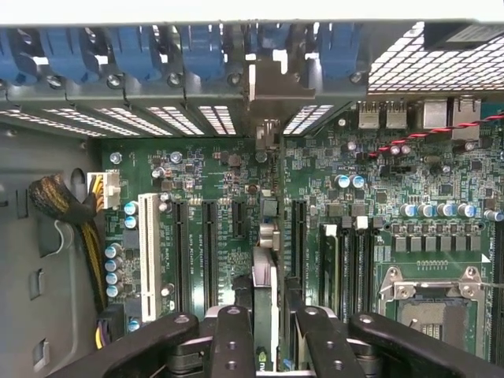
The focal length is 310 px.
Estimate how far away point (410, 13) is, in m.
0.063
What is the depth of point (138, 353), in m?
0.081
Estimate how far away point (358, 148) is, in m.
0.212
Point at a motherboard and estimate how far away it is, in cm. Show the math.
Location: (387, 231)
Opposite edges: (105, 250), (495, 230)
Size in the image = sqrt((495 - 105)**2 + (250 - 230)**2) = 391 px
Actual size ~ 27.1 cm
Depth = focal length * actual size / size in the image = 310 * 27.1 / 391 = 21.5 cm
